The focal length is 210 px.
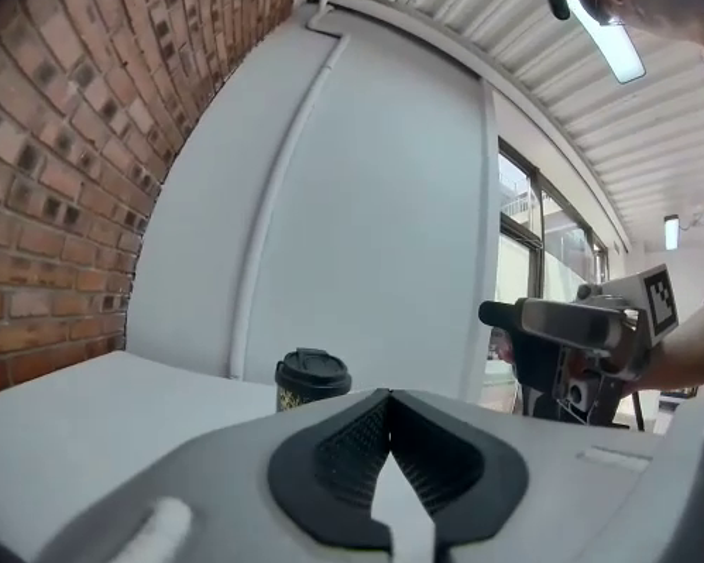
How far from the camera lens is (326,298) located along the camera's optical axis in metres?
0.693

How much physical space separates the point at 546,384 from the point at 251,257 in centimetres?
70.7

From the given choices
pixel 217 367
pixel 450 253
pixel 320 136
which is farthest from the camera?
pixel 450 253

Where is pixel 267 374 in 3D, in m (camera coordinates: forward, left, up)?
(0.628, 0.271, -0.288)

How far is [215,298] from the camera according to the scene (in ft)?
2.001

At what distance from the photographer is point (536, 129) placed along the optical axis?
3.708 feet

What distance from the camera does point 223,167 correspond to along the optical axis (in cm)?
63.4

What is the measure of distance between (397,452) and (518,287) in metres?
1.854

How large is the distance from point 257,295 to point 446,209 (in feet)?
2.631

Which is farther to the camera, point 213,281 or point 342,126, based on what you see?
point 342,126

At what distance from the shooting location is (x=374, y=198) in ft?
2.481

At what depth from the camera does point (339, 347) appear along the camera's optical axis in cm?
69.0

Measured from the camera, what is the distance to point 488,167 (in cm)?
91.8

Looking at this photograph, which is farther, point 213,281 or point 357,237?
point 357,237

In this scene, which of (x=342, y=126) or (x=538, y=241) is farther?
(x=538, y=241)

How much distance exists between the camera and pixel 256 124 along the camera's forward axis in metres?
0.664

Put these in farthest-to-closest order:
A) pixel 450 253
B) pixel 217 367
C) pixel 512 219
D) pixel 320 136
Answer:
pixel 512 219
pixel 450 253
pixel 320 136
pixel 217 367

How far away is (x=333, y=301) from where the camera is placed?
69.7 cm

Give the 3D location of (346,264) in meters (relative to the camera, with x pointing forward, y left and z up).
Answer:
(0.716, 0.019, 0.057)

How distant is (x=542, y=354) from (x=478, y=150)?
3.980 feet

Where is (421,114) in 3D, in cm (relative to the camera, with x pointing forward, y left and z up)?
(84.7, -30.7, 81.3)

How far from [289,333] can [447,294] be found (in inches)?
24.22

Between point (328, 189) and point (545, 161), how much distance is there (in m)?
2.149
